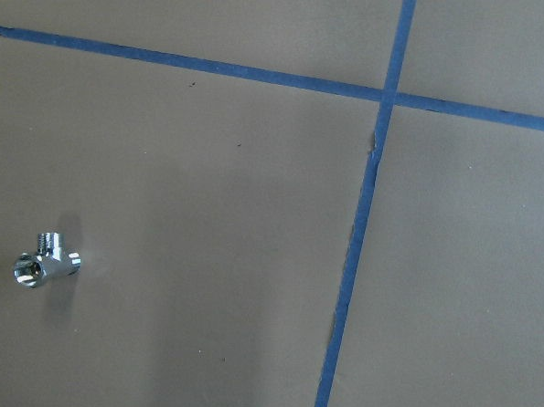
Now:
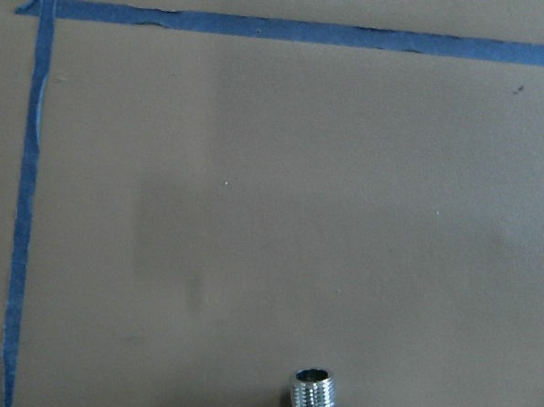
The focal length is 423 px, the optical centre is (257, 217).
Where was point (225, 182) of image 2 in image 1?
[30, 128]
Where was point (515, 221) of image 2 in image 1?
[188, 160]
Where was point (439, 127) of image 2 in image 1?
[149, 103]
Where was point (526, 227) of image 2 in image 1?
[194, 164]
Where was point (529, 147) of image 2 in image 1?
[198, 118]
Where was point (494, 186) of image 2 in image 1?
[177, 139]
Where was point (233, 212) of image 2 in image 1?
[33, 146]
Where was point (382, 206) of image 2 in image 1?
[116, 147]
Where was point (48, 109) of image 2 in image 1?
out of view
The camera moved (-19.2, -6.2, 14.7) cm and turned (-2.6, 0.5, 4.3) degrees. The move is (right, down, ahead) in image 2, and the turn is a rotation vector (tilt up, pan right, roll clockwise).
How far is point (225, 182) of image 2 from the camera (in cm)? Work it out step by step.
Same point in image 1: (30, 128)
Lens distortion: small
Corrected for the turn = (30, 128) rotated by (2.6, -0.5, -4.3) degrees = (16, 125)
Shift in x = 16 - 225 = -209 px
Pixels from centre = 16 - 257 = -241 px
Depth = (focal length * move right - pixels from centre * move ahead) / shift = (423 * (-19.2) - (-241) * 14.7) / (-209) = (-8121.6 - (-3542.7)) / (-209) = -4578.9 / (-209) = 21.9 cm
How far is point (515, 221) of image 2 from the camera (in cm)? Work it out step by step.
Same point in image 1: (188, 160)
Lens distortion: small
Corrected for the turn = (188, 160) rotated by (2.6, -0.5, -4.3) degrees = (179, 146)
Shift in x = 179 - 515 = -336 px
Pixels from centre = 179 - 257 = -78 px
Depth = (focal length * move right - pixels from centre * move ahead) / shift = (423 * (-19.2) - (-78) * 14.7) / (-336) = (-8121.6 - (-1146.6)) / (-336) = -6975 / (-336) = 20.8 cm
